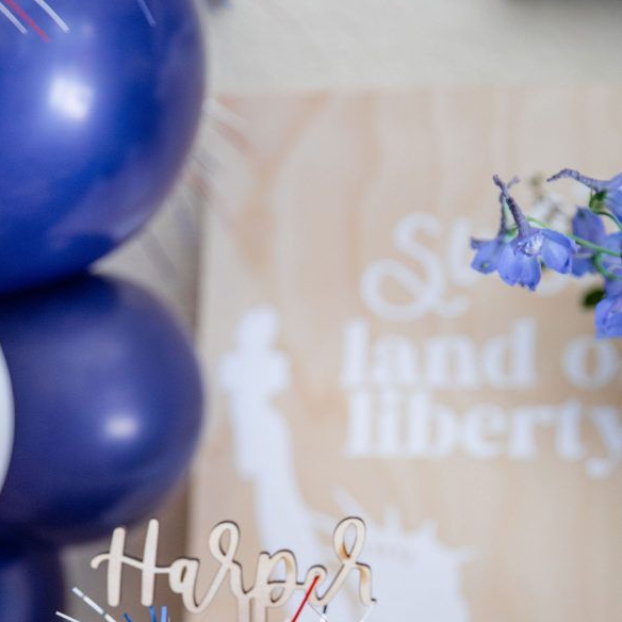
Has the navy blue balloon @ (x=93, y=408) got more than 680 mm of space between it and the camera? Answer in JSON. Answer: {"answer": true}
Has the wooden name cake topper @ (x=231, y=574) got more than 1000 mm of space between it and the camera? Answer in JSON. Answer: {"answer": false}
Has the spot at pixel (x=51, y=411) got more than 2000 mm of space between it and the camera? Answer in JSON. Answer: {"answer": false}
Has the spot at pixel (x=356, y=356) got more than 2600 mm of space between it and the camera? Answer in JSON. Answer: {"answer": false}
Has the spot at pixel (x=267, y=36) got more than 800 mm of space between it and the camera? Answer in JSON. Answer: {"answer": true}
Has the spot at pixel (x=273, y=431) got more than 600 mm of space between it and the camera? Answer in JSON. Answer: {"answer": true}
